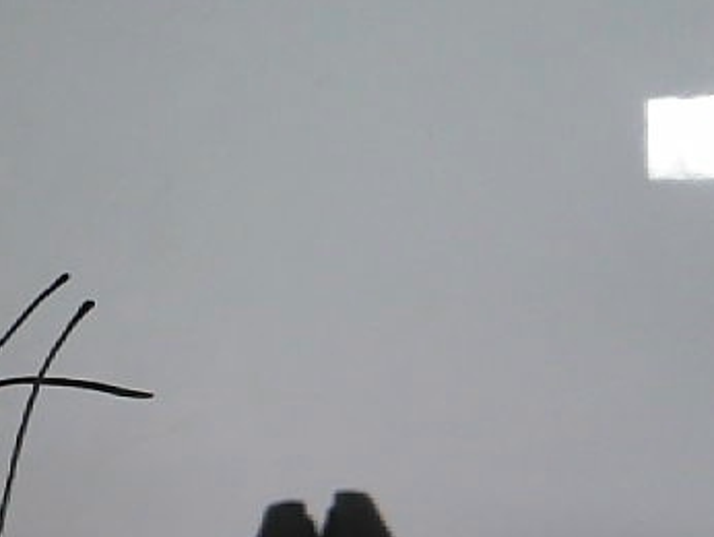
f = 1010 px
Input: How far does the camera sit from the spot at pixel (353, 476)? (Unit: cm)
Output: 31.0 cm
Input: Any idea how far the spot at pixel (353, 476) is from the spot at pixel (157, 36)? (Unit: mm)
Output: 209 mm
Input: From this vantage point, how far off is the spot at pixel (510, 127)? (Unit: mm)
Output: 330 mm
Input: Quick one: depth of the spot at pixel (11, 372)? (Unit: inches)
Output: 15.2 in
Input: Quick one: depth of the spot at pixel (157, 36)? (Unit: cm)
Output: 41.8 cm
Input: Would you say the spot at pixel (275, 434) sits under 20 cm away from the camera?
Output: nope
